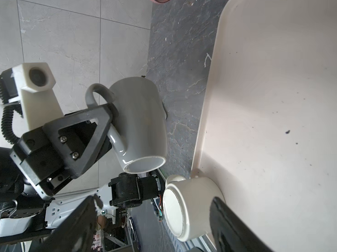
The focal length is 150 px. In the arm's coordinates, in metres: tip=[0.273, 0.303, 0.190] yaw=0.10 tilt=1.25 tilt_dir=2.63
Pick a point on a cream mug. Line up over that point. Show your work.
Cream mug: at (190, 206)
Where the gripper would land: (305, 174)
Offset right in the picture ≈ -0.114 m
Offset up in the picture ≈ -0.063 m
Picture right, in the arm's axes = (cos(yaw), sin(yaw)) = (cos(0.10), sin(0.10)) = (0.995, 0.100)
Picture up, in the arm's axes = (-sin(yaw), cos(yaw)) = (-0.100, 0.995)
Move = offset right * picture right + offset up * picture up = -0.114 * (0.995, 0.100) + (-0.063) * (-0.100, 0.995) = (-0.107, -0.074) m
Goal = tip + move = (0.273, 0.303) + (-0.107, -0.074) = (0.166, 0.229) m
Length of the move = sqrt((-0.107)^2 + (-0.074)^2) = 0.130 m
Lined up already (within 0.02 m)? 0.130 >= 0.02, so no
